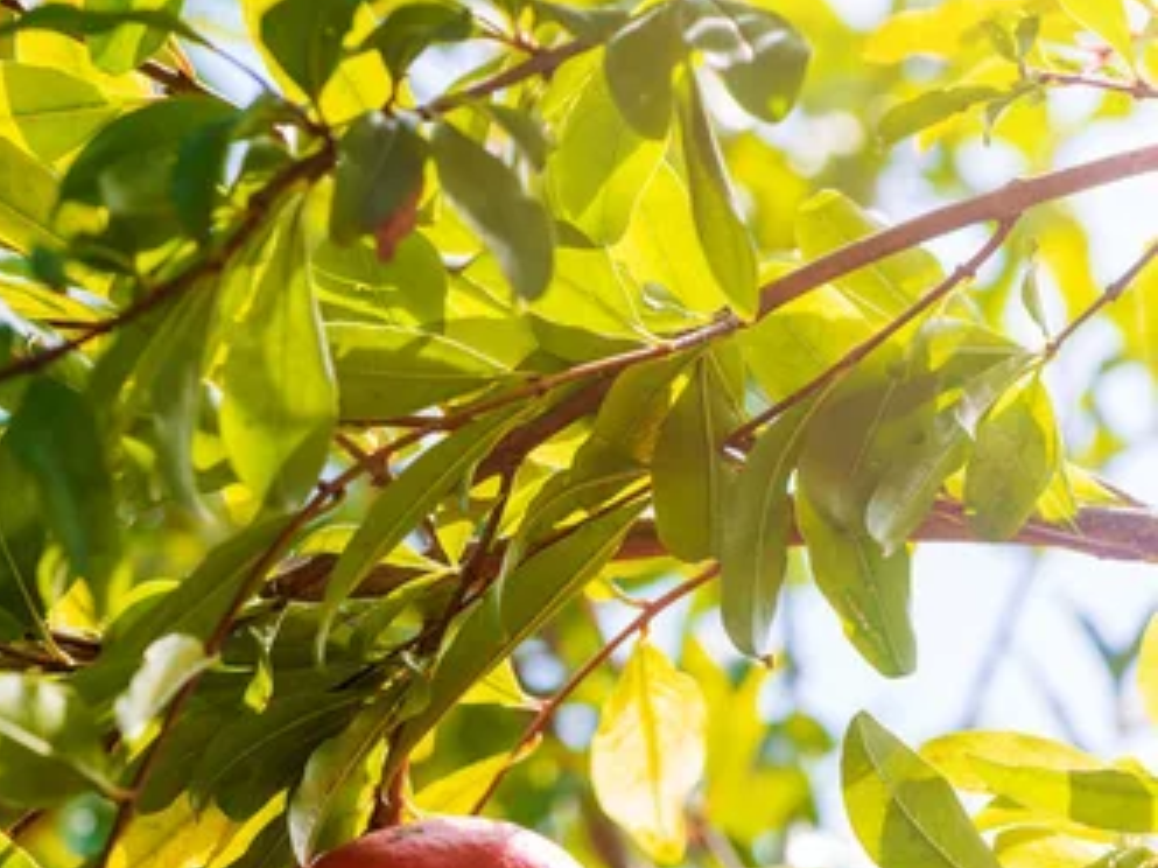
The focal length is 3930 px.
Operator: What depth would a depth sensor at the camera report for the brown branch at (872, 341) (cm)? Round it. Digits only.
Robot: 74
Operator: I need to know which is nearer the camera, the spot at pixel (694, 474) or the spot at pixel (285, 274).
Robot: spot at pixel (285, 274)
Operator: Estimate the distance between the camera and the spot at pixel (718, 36). Use cm. Round it. Digits only.
Robot: 64
Operator: For this image, determine the depth of the spot at pixel (683, 355). Use cm. Round it. Digits only.
Robot: 75
